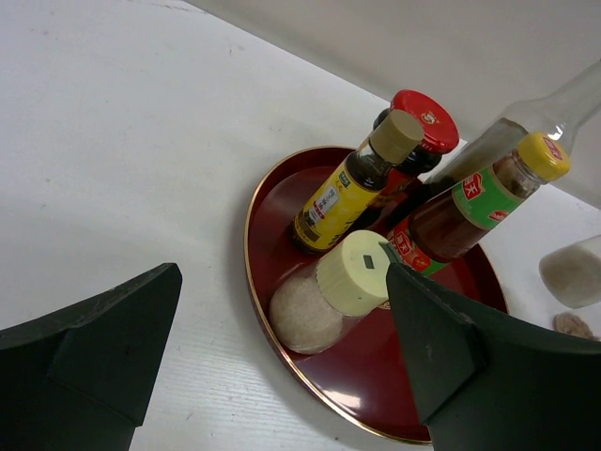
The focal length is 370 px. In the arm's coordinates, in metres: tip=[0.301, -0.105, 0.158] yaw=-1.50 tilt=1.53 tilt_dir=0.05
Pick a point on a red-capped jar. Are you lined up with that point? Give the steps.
Red-capped jar: pixel (441, 135)
Going straight down, the gripper lands at: (194, 367)
Gap right in the picture ≈ 0.138 m
Gap up in the picture ≈ 0.161 m
Picture right, in the arm's axes = (cos(yaw), sin(yaw)) = (cos(-1.50), sin(-1.50)) = (0.071, -0.997)
Picture up, in the arm's axes = (-sin(yaw), cos(yaw)) = (0.997, 0.071)
Move = gap right × picture right + gap up × picture up = 0.138 × (0.071, -0.997) + 0.161 × (0.997, 0.071) = (0.170, -0.126) m
New position = tip + move = (0.301, -0.105) + (0.170, -0.126) = (0.471, -0.231) m
Distance to move = √(0.170² + (-0.126)²) = 0.212 m
Lined up (within 0.02 m)? 0.212 ≥ 0.02, so no
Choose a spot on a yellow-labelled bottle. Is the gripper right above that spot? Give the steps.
Yellow-labelled bottle: pixel (358, 180)
Going straight down, the gripper lands at: (194, 367)
Gap right in the picture ≈ 0.074 m
Gap up in the picture ≈ 0.114 m
Picture right, in the arm's axes = (cos(yaw), sin(yaw)) = (cos(-1.50), sin(-1.50)) = (0.071, -0.997)
Picture up, in the arm's axes = (-sin(yaw), cos(yaw)) = (0.997, 0.071)
Move = gap right × picture right + gap up × picture up = 0.074 × (0.071, -0.997) + 0.114 × (0.997, 0.071) = (0.119, -0.066) m
New position = tip + move = (0.301, -0.105) + (0.119, -0.066) = (0.420, -0.171) m
Distance to move = √(0.119² + (-0.066)²) = 0.136 m
Lined up (within 0.02 m)? 0.136 ≥ 0.02, so no
